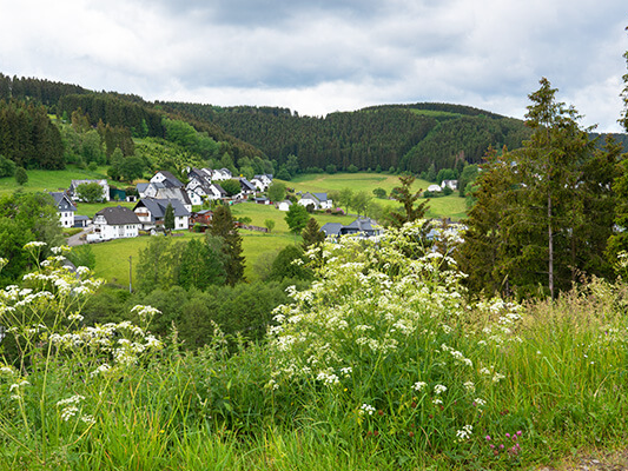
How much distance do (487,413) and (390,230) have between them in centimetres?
276

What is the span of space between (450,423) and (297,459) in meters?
1.30

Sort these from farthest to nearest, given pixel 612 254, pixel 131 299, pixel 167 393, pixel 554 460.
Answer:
pixel 131 299 > pixel 612 254 > pixel 167 393 > pixel 554 460

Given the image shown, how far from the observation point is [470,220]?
26.4 m

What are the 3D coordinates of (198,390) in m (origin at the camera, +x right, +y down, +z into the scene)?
(-1.13, 1.51, 4.26)

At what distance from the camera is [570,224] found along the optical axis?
19326 mm

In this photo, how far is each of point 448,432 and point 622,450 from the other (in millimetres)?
1353

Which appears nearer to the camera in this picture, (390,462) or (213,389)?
(390,462)

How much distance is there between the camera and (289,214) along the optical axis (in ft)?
257

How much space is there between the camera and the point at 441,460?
331cm

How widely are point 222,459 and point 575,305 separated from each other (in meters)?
4.88

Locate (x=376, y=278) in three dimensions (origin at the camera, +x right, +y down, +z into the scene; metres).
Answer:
(0.73, 0.51, 5.07)

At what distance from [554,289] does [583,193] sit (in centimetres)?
471

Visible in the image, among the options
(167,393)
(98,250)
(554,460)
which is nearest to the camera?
(554,460)

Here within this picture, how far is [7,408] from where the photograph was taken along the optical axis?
3863mm

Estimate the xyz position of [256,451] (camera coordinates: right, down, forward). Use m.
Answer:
(-0.49, 1.82, 3.67)

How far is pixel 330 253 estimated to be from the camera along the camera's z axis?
581 cm

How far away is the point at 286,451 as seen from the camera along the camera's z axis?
339 cm

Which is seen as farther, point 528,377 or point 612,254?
point 612,254

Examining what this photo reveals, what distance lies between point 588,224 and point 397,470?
20.5 metres

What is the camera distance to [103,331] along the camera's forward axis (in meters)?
4.06

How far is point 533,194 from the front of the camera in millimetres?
19895

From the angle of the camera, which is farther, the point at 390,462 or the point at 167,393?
the point at 167,393
